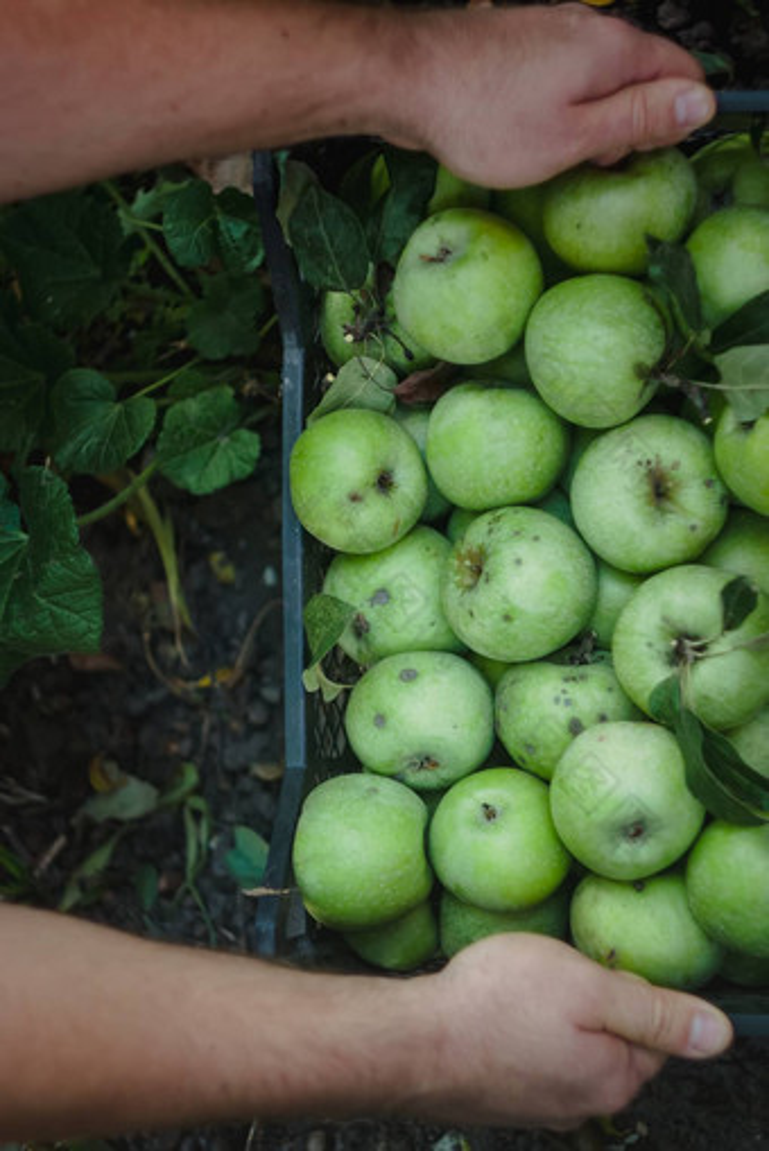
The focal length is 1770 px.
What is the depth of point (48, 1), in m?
0.793
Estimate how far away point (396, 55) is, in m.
0.815
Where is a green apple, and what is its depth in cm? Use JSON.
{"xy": [650, 494], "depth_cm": 81.9}
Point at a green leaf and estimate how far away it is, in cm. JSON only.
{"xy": [401, 202], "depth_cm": 88.1}
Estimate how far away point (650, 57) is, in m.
0.796
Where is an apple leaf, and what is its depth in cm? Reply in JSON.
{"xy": [329, 240], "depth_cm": 88.6}
